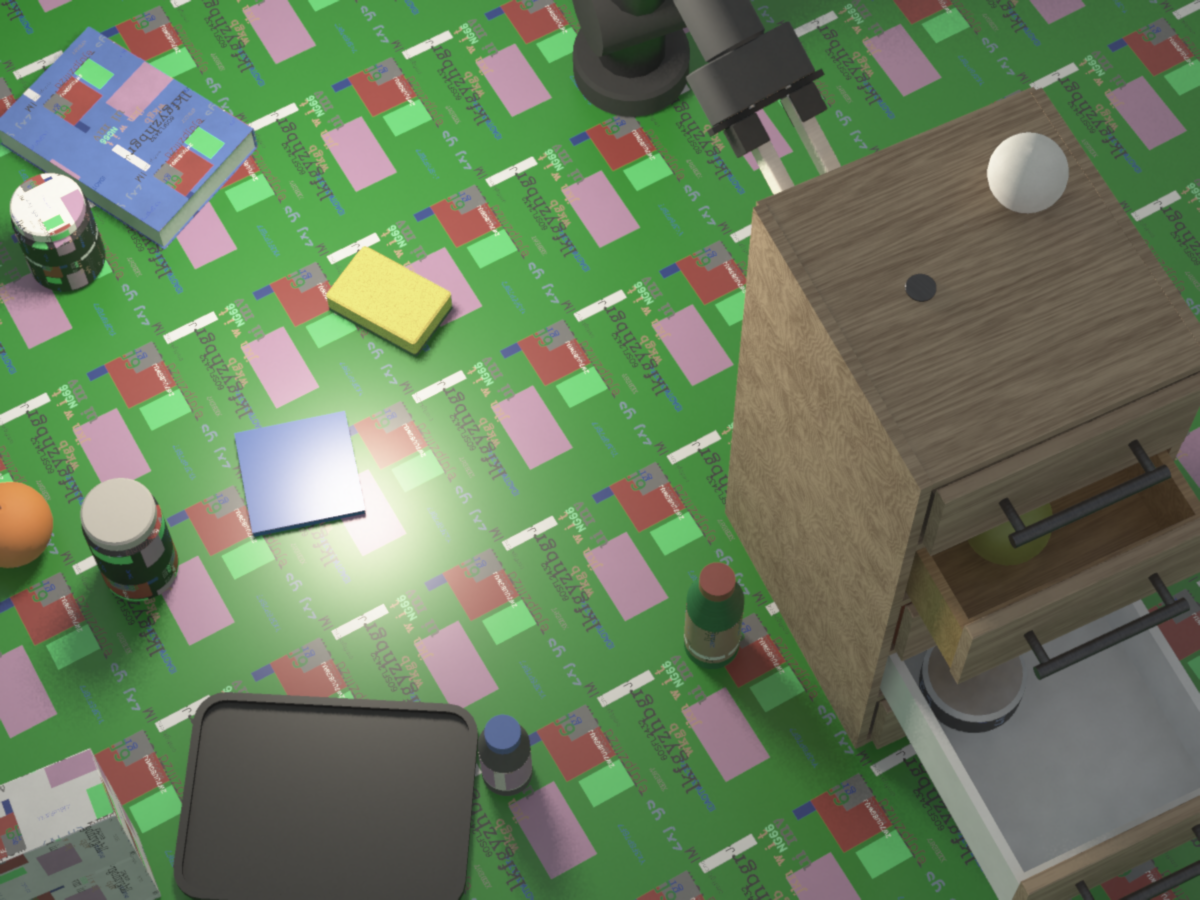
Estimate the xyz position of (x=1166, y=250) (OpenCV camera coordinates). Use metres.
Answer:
(0.539, -0.190, 2.395)

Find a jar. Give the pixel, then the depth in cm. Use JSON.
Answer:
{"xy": [57, 232], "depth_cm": 229.0}

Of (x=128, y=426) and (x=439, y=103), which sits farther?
(x=439, y=103)

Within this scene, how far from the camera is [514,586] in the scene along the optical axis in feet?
7.363

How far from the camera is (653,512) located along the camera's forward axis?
7.467 feet

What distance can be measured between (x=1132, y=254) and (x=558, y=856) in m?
0.723

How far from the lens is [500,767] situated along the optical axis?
2.094 meters

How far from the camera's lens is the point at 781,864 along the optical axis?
2.130 meters

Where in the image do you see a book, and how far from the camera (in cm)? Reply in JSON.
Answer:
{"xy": [127, 136], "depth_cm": 241.9}

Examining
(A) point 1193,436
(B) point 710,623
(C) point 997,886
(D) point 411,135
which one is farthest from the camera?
(D) point 411,135

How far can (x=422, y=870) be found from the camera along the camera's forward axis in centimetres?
212.6

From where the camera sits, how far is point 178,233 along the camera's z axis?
2.408m

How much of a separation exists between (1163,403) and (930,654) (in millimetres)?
382

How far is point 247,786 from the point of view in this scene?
2160 millimetres

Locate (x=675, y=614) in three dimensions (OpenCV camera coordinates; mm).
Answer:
(67, 146, 2232)

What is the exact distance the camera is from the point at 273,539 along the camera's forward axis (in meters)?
2.266

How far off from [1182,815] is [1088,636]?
0.208 m

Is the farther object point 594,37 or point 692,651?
point 594,37

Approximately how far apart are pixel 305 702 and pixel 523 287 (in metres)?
0.459
